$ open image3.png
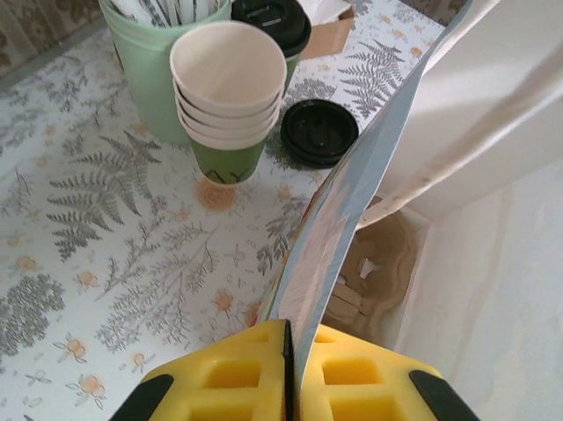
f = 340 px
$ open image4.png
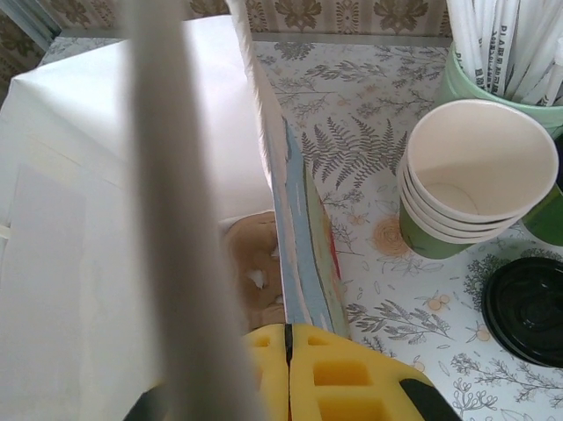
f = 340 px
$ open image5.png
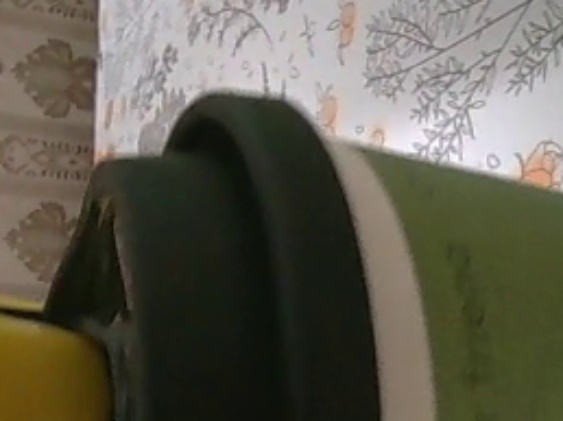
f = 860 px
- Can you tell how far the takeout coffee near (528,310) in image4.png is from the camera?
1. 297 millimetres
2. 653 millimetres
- 1
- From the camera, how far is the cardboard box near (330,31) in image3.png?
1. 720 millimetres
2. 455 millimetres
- 2
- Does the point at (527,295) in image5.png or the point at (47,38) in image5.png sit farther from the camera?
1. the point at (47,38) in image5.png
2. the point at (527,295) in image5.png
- 1
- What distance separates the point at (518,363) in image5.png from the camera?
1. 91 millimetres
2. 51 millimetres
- 1
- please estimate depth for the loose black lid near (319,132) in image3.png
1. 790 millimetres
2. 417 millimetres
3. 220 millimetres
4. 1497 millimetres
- 2
